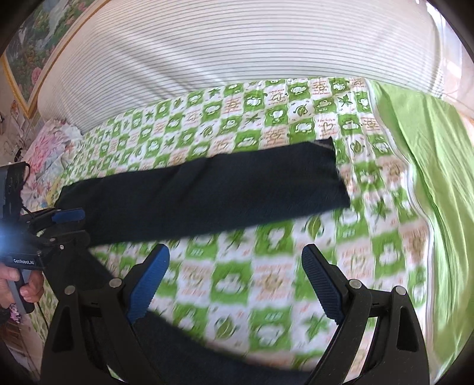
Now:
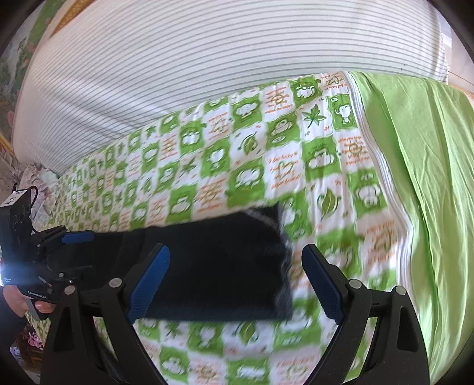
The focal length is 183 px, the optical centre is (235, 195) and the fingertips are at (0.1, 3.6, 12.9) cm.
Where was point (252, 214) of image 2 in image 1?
[314, 142]
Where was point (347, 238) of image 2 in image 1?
[371, 167]
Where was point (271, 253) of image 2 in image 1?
[328, 167]
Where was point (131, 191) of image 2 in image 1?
[188, 136]
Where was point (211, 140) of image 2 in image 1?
[271, 105]
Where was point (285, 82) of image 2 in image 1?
[325, 78]
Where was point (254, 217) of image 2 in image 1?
[315, 143]
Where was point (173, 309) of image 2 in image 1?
[245, 213]
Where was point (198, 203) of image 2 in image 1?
[264, 140]
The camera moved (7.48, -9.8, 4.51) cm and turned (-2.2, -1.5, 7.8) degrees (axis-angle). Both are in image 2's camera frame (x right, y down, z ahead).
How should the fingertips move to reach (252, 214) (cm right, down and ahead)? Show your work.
In image 1: (314, 142)
Lens distortion: too large to triangulate
Depth ≈ 14.7 cm
Right of the camera = (x - centre x) * depth / focal length = (252 - 235) * 14.7 / 183 = 1.4 cm
Down from the camera = (y - centre y) * depth / focal length = (214 - 195) * 14.7 / 183 = 1.5 cm
From the fingertips = (right, down, depth) - fingertips = (1.4, 1.5, 14.7) - (0.1, 3.6, 12.9) = (1.3, -2.1, 1.8) cm
Between the fingers? no
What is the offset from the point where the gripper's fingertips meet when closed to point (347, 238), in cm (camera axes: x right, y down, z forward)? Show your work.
In image 1: (371, 167)
Lens distortion: too large to triangulate
Depth ≈ 12.4 cm
Right of the camera ≈ 9.0 cm
Down from the camera ≈ 3.5 cm
From the fingertips = (right, down, depth) - fingertips = (9.0, 3.5, 12.4) - (0.1, 3.6, 12.9) = (8.9, -0.1, -0.5) cm
Between the fingers? no
